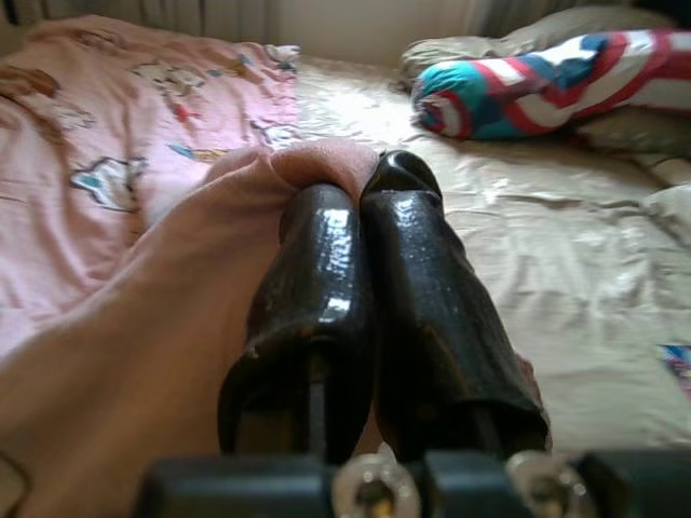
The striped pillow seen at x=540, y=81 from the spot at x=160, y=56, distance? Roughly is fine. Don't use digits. Nine hundred ninety-six millimetres.
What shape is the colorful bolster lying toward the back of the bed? Long and roughly cylindrical
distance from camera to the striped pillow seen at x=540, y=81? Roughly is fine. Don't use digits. One thousand one hundred five millimetres.
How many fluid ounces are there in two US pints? There are 32 US fluid ounces in two US pints.
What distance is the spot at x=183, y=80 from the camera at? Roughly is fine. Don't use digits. One thousand forty-five millimetres.
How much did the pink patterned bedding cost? I can't tell from the photo.
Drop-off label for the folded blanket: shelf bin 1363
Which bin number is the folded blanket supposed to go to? Bin 1363
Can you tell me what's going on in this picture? A gripper with two shiny black fingers is pinching a piece of pink fabric above a bed with a pale sheet, a patterned pink cover and some pillows.
